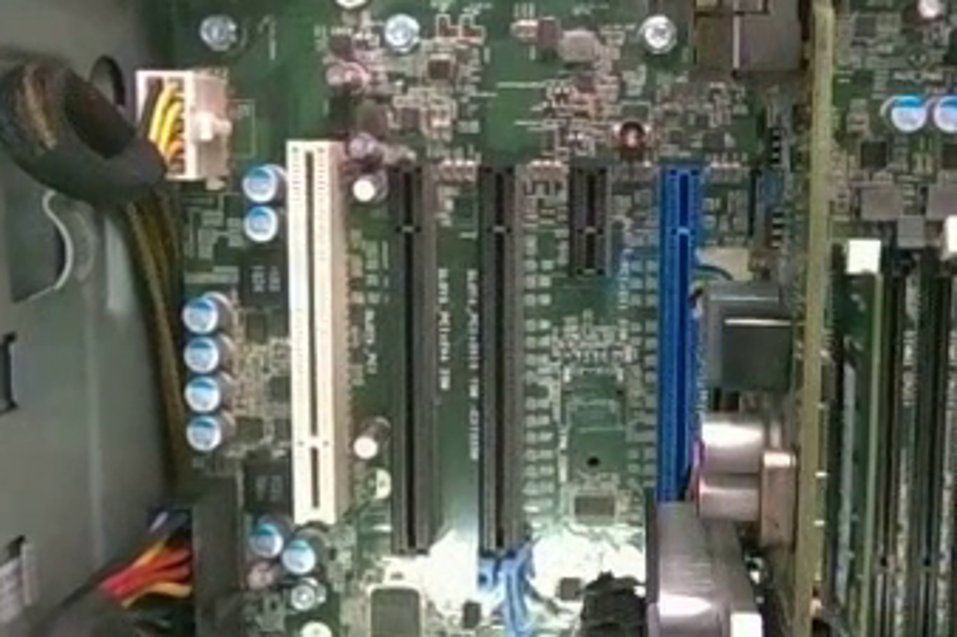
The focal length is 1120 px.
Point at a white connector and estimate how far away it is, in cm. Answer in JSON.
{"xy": [199, 162], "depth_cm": 23.7}
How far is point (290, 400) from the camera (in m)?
0.260
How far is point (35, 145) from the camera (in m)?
0.191
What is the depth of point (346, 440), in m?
0.257
